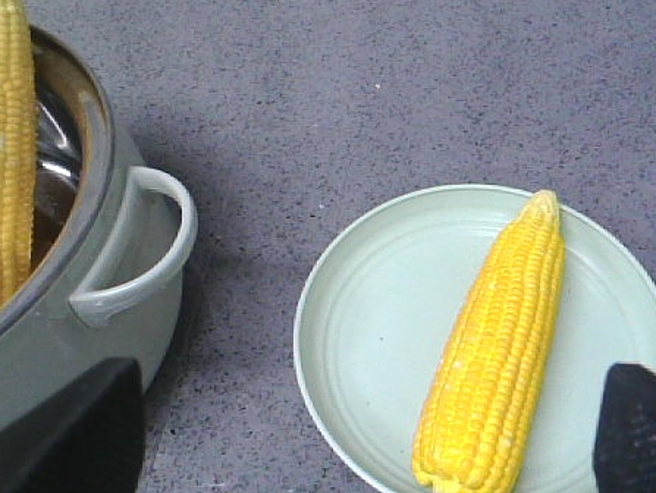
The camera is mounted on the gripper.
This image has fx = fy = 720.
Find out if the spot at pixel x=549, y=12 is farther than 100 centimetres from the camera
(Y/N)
N

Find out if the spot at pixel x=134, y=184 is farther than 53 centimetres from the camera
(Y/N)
N

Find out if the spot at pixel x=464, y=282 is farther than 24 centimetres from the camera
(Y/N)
Y

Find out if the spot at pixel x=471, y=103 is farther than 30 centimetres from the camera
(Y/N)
Y

